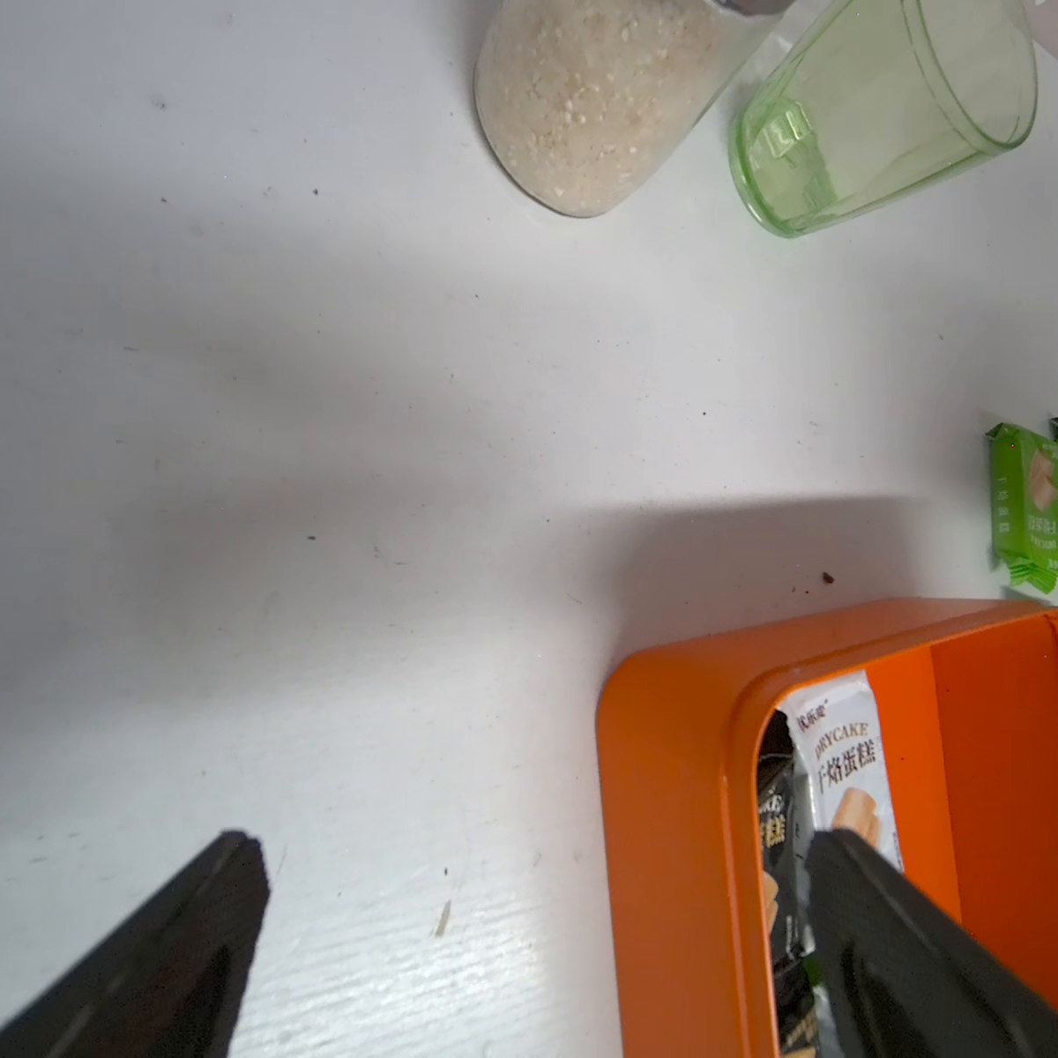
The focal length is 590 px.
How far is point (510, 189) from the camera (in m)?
0.188
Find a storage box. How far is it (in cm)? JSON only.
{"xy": [975, 670], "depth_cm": 25.7}
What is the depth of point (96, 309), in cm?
13.4
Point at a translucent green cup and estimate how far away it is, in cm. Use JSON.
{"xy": [898, 93], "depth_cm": 18.1}
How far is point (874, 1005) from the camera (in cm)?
7.9
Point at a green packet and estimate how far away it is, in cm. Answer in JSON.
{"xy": [1022, 453], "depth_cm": 30.9}
